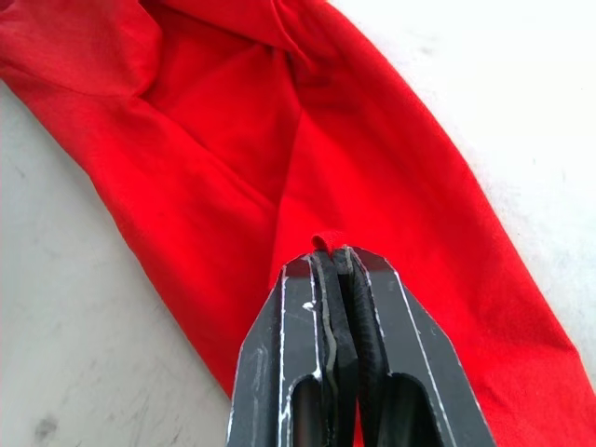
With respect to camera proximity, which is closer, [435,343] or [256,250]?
[435,343]

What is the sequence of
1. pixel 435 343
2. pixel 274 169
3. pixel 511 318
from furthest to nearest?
pixel 274 169 > pixel 511 318 > pixel 435 343

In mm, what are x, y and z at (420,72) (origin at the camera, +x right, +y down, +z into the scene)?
(69, -85, 202)

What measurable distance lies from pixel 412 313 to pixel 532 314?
0.096 m

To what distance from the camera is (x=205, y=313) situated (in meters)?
0.142

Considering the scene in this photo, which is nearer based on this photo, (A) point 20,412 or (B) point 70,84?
(A) point 20,412

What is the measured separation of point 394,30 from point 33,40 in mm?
212

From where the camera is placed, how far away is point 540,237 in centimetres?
16.1

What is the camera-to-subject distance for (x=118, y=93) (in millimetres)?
189

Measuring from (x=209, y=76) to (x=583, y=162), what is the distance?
0.197 meters

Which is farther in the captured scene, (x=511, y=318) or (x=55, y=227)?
(x=55, y=227)

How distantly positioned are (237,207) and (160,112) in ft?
0.249

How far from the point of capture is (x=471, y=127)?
0.186 m

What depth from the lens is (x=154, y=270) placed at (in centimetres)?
15.0

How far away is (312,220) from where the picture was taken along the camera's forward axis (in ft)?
0.513

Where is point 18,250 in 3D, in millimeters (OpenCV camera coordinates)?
(-135, 14, 173)

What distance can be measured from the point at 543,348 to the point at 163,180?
172 mm

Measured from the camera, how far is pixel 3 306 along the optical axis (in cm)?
16.2

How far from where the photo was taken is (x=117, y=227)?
16.0cm

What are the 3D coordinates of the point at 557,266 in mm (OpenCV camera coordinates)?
(112, 19, 155)

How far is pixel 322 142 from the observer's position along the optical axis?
6.85 inches

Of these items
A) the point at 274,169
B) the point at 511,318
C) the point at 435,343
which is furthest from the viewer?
the point at 274,169

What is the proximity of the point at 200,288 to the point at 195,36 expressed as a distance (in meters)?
0.150
